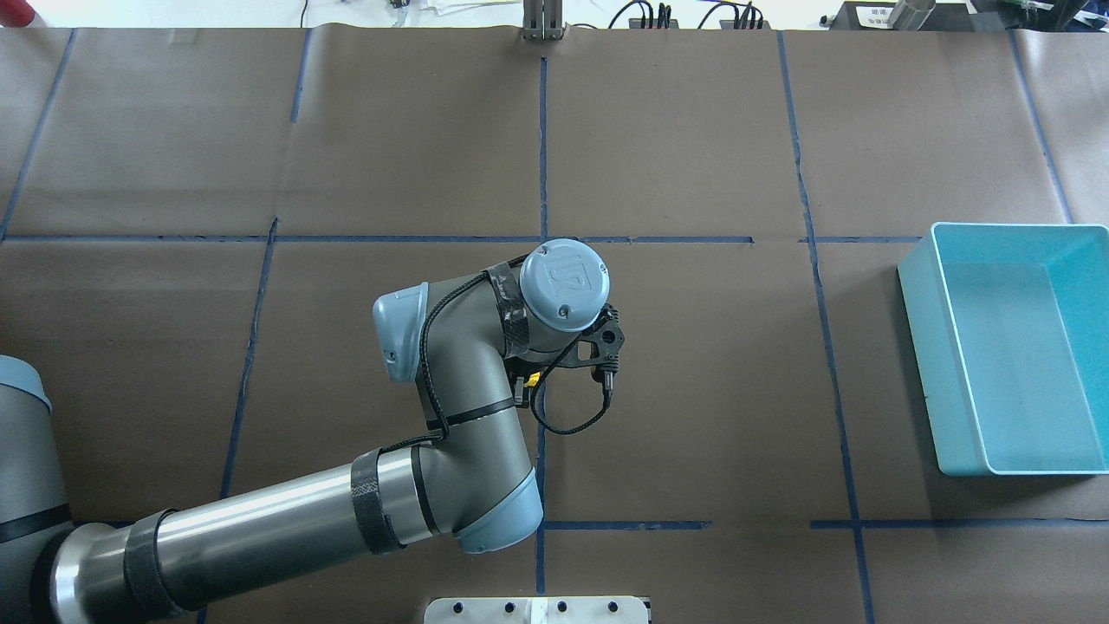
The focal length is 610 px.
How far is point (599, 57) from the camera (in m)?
1.02
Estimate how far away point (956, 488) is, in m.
0.78
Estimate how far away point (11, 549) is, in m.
0.44
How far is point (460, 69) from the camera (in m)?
1.01
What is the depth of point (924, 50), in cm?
102.8
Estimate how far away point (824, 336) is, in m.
0.85
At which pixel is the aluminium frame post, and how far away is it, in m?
(533, 15), 0.984 m
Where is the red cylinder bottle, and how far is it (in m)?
(13, 13), 1.141 m
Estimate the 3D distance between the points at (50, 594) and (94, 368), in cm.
49.3
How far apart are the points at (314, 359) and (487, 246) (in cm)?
28.7
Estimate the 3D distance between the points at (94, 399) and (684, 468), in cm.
78.6
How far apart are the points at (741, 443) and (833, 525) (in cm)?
14.6
